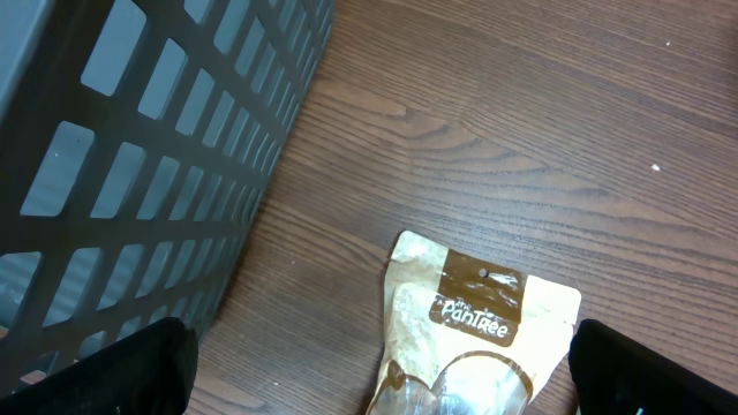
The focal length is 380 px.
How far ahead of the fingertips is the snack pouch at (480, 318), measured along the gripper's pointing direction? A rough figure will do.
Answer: 6 inches.
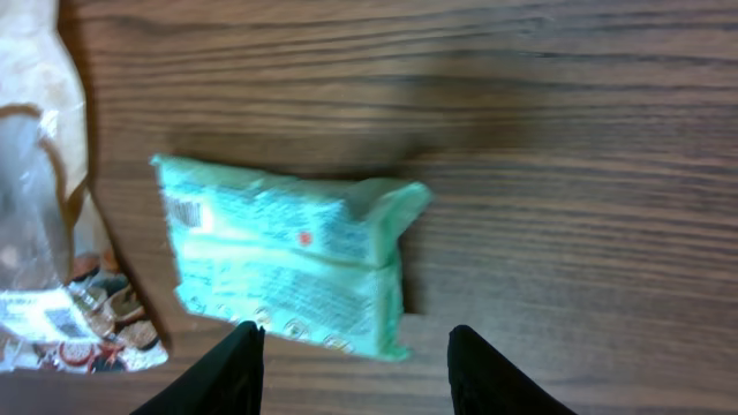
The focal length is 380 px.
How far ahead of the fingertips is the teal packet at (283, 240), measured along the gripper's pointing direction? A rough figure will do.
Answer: 2 inches.
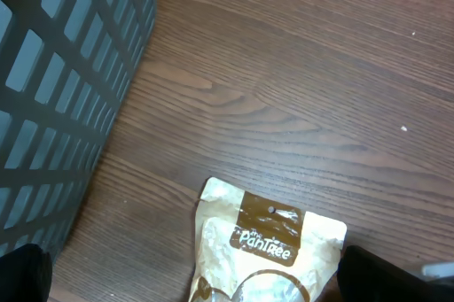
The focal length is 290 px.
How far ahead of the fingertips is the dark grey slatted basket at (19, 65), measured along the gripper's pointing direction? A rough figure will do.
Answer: 2 inches.
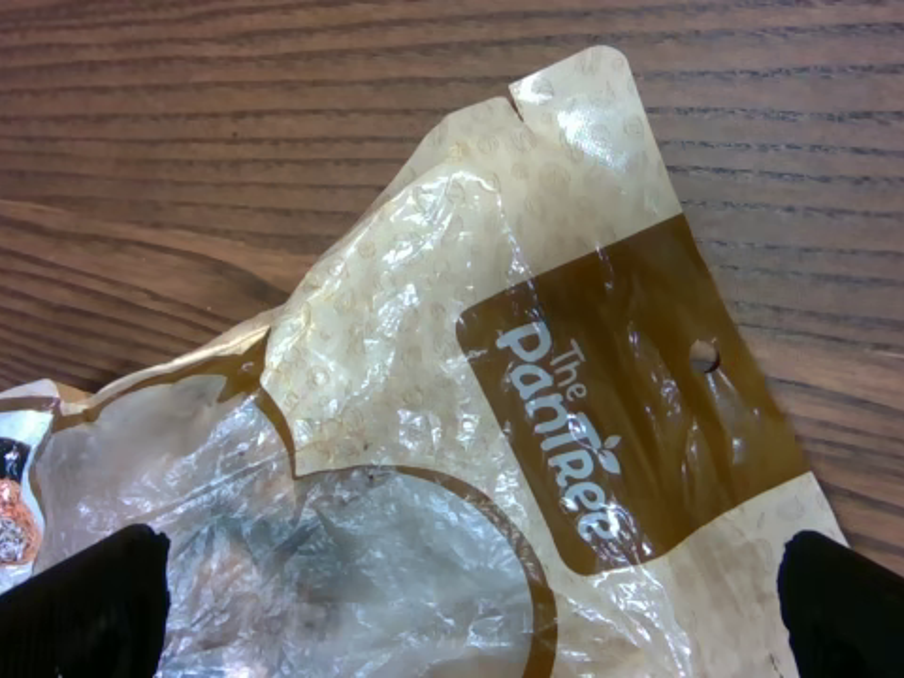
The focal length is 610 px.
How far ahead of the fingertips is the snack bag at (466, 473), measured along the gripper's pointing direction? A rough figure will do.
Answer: 2 inches.
